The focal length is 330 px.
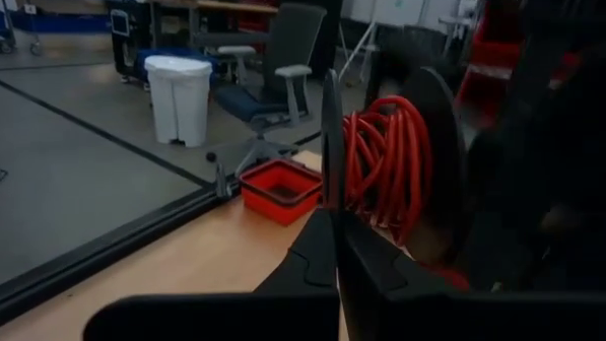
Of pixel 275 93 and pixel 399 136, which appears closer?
pixel 399 136

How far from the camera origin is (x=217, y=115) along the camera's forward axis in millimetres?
3163

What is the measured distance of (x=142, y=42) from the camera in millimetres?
3415

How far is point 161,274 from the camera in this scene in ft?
1.34

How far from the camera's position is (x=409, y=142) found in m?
0.12

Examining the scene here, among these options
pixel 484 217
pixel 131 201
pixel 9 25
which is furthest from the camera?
pixel 9 25

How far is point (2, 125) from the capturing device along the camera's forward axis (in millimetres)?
2477

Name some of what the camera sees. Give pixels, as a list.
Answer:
- red bin (279,188)
- thin strand (374,159)

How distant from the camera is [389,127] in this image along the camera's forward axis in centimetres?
12.4

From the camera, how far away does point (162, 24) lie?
11.079 feet

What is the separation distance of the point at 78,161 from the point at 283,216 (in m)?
2.17

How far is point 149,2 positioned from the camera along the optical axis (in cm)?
320.5

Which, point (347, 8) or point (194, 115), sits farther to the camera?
point (347, 8)

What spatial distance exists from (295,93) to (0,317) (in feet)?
5.71

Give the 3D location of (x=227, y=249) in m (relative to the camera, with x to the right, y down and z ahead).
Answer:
(-0.105, 0.110, 0.462)

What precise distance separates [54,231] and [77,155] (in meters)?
0.83

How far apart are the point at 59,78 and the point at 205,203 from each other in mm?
4171

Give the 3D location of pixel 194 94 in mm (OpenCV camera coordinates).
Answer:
(-764, -532, 2321)
